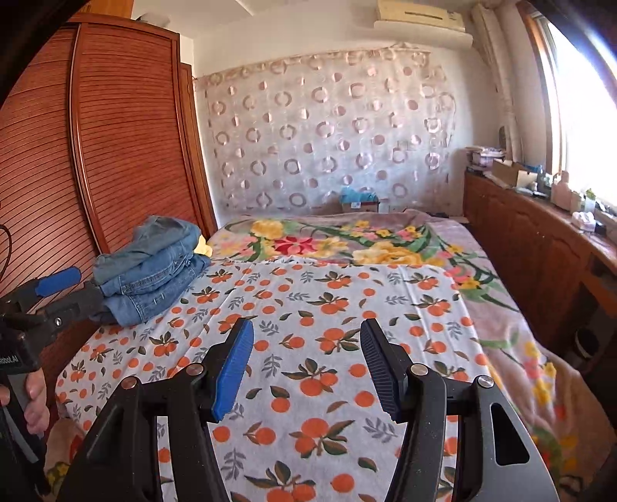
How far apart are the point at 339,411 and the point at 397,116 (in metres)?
2.173

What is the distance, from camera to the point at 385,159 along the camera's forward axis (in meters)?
1.911

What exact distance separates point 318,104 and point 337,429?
215.2cm

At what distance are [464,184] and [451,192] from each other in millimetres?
166

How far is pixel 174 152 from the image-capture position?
1.014 m

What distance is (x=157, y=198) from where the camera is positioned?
0.939m

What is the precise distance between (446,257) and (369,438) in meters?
0.981

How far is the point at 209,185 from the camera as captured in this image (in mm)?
2163

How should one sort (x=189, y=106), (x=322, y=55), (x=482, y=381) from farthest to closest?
(x=322, y=55) → (x=189, y=106) → (x=482, y=381)

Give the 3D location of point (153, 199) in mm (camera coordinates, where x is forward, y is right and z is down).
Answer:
(910, -686, -280)

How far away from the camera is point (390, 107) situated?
5.501ft

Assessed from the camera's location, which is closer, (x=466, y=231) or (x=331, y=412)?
(x=331, y=412)

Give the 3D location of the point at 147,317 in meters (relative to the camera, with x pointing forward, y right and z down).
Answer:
(0.303, -0.238, 0.085)

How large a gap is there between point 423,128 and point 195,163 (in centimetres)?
183.0

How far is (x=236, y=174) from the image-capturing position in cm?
210.7

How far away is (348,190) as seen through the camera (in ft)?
6.860

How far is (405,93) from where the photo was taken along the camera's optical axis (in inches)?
62.48

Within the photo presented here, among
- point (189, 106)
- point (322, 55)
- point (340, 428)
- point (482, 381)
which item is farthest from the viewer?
point (322, 55)

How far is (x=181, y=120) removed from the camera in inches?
39.88

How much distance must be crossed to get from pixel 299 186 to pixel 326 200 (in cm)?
27.9

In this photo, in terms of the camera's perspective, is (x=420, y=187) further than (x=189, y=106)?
Yes

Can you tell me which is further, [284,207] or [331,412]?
[284,207]

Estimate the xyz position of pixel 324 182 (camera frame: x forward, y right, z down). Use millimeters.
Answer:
(2080, 166, -699)
